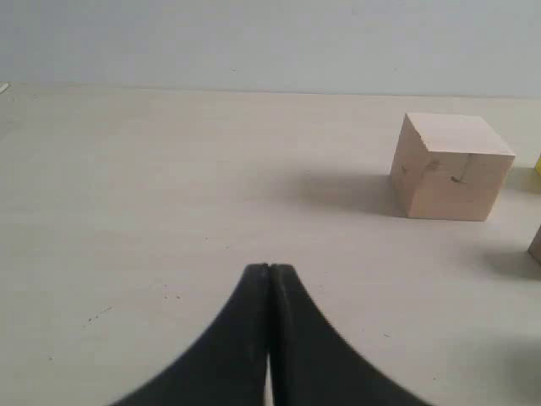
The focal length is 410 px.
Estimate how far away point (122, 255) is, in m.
0.368
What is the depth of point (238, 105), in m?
0.625
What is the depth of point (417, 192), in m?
0.404
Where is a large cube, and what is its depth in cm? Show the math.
Location: (450, 167)
Endpoints: (392, 164), (509, 169)
Apparent size = sqrt((509 - 392)^2 + (169 - 164)^2) = 117 px
True size ≈ 11.4 cm
Distance from the camera = focal length * true size / apparent size = 410 * 11.4 / 117 = 39.9 cm
